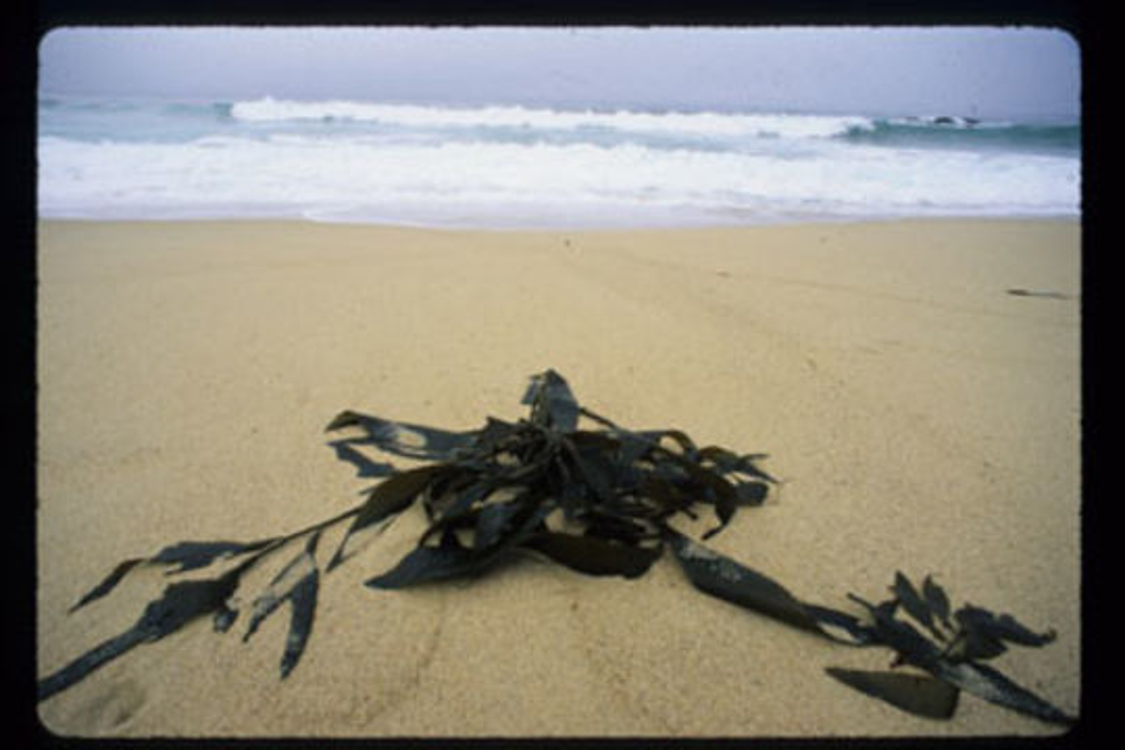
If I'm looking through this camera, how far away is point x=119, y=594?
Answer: 1.168 m
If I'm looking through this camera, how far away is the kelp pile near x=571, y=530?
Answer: 1.247 m
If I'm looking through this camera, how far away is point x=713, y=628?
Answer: 1.146 m
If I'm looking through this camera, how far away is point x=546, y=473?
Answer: 1.277 m
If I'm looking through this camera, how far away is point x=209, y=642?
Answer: 1.120 m
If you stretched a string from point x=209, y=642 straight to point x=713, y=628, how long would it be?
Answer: 0.619 m
